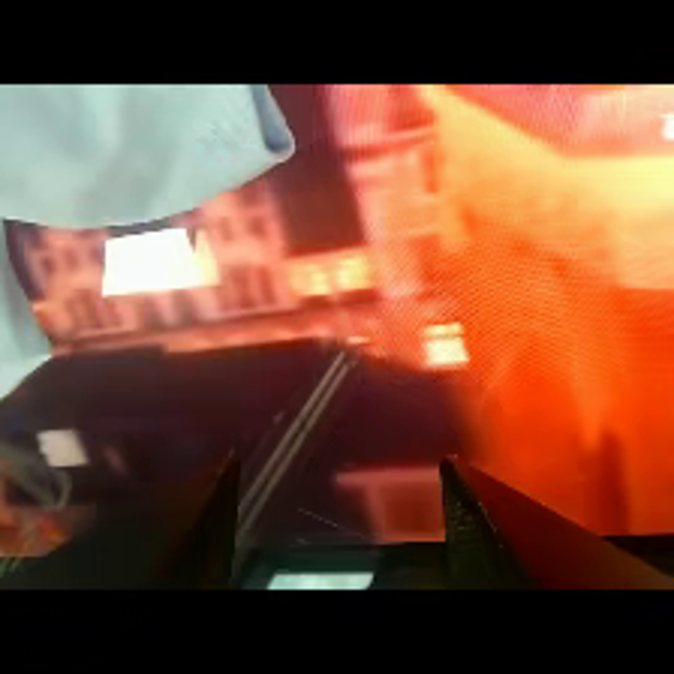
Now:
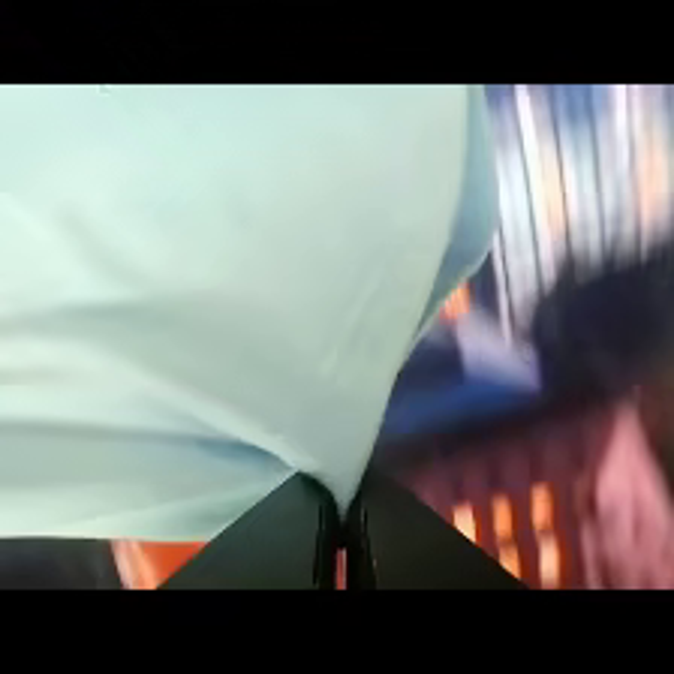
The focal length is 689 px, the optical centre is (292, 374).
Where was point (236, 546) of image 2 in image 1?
on the gripper
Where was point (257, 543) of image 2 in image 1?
on the gripper
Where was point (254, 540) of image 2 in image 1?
on the gripper
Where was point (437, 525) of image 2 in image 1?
on the gripper
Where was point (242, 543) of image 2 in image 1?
on the gripper
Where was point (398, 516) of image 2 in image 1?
on the gripper
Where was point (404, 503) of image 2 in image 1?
on the gripper
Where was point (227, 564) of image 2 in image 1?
on the gripper
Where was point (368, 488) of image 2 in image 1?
on the gripper
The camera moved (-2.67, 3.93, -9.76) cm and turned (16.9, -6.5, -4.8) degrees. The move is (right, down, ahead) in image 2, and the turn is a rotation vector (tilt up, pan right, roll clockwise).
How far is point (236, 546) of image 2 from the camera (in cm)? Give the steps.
Same point in image 1: it moves with the camera, so can't triangulate
Estimated depth ≈ 11.3 cm
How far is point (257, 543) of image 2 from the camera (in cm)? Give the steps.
Same point in image 1: it moves with the camera, so can't triangulate
Estimated depth ≈ 11.5 cm
